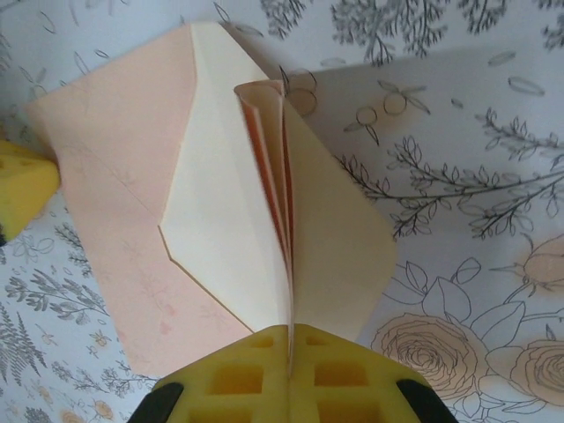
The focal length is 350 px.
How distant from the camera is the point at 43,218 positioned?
0.198m

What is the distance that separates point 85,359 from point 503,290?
25.3cm

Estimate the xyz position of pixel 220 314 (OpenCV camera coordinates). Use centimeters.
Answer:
(-3.0, 4.9, 16.3)

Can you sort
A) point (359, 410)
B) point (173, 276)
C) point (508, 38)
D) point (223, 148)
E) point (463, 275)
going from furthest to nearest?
1. point (173, 276)
2. point (223, 148)
3. point (463, 275)
4. point (508, 38)
5. point (359, 410)

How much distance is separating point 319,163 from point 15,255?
0.737 ft

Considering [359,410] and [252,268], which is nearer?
[359,410]

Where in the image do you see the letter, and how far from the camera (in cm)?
[221,195], 14.0 cm

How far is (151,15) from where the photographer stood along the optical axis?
12.7cm

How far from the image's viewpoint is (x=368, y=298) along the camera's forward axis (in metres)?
0.126

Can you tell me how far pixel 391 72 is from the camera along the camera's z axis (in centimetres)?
10.1

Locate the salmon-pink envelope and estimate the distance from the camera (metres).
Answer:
(107, 176), 0.164 metres

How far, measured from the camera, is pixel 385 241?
0.386 feet

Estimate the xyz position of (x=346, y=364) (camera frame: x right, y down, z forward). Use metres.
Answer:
(0.013, 0.032, 0.071)

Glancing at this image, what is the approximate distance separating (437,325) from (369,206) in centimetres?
4.9

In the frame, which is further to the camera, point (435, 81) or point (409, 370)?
point (435, 81)

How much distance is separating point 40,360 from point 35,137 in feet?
0.607

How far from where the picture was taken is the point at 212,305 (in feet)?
0.536

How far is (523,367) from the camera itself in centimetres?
11.4

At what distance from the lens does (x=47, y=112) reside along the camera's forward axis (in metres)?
0.167
